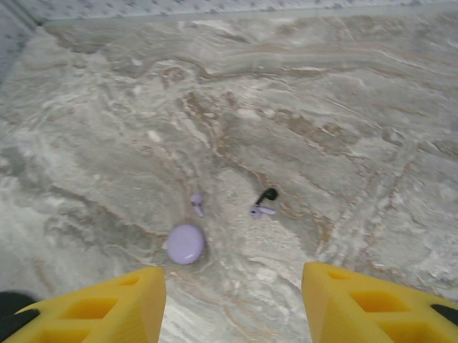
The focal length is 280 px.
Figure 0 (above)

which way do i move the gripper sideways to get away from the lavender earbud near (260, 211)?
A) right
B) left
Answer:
B
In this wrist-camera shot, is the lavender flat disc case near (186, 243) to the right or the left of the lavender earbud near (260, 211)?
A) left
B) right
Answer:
A
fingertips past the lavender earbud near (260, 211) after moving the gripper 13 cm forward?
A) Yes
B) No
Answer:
B
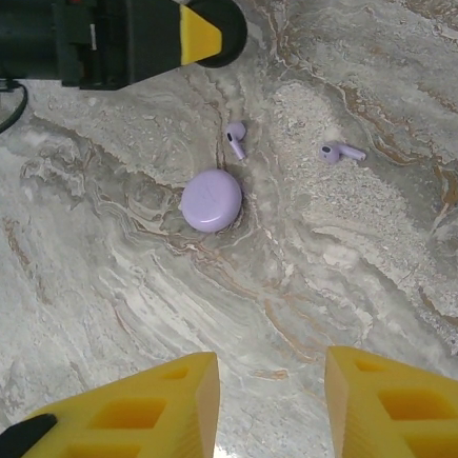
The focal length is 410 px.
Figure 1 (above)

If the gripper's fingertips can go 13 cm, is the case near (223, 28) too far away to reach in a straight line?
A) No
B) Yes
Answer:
B
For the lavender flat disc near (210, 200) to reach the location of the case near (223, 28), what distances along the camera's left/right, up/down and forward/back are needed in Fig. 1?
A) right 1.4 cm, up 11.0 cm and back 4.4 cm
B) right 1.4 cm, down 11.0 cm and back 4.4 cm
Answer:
A
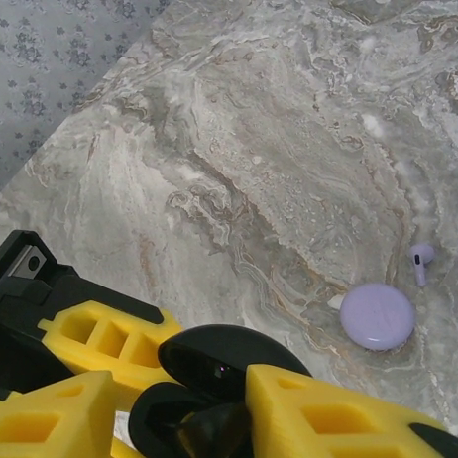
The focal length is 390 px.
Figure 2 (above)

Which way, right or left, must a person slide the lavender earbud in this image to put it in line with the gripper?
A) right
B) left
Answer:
B
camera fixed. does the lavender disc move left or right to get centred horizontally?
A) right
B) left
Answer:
B
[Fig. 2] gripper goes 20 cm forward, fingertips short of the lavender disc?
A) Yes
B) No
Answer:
B
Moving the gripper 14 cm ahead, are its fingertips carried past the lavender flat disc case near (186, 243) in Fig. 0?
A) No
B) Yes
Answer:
A
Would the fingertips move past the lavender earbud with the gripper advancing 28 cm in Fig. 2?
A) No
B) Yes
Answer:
B
